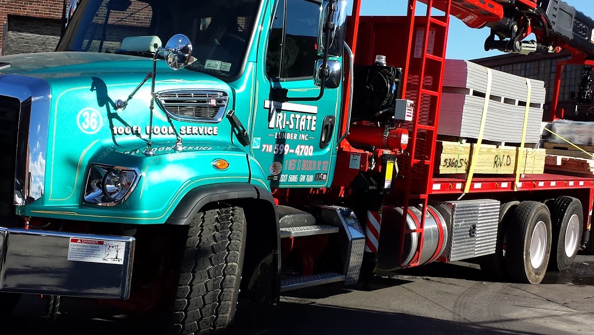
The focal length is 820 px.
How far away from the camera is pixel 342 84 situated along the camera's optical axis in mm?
6912

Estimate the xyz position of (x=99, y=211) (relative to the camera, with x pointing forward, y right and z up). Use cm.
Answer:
(469, -114, -25)

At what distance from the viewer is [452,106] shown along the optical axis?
8315mm

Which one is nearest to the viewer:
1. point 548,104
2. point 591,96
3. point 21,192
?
point 21,192

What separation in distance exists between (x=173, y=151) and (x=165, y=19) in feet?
4.89

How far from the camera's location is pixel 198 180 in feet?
16.6

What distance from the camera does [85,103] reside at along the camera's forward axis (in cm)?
486

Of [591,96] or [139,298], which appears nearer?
[139,298]

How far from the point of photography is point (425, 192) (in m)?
7.83

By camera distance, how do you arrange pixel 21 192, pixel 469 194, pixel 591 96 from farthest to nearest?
pixel 591 96
pixel 469 194
pixel 21 192

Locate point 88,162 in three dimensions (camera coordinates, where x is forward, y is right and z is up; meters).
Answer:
(4.82, -1.23, 0.03)

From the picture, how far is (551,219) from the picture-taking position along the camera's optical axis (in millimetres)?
11003

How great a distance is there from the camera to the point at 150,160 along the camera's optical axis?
4.75 m

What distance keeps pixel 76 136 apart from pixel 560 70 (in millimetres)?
10106

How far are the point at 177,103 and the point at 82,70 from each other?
0.64 meters

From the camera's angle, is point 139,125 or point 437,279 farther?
point 437,279

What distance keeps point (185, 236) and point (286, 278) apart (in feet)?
4.14

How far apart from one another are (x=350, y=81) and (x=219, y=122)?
1730 mm

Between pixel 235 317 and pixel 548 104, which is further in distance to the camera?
pixel 548 104

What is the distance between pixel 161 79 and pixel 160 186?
34.5 inches

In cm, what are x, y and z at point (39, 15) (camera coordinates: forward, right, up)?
(2045, -653, 383)

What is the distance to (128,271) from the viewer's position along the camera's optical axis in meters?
4.66

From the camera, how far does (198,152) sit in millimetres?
5172
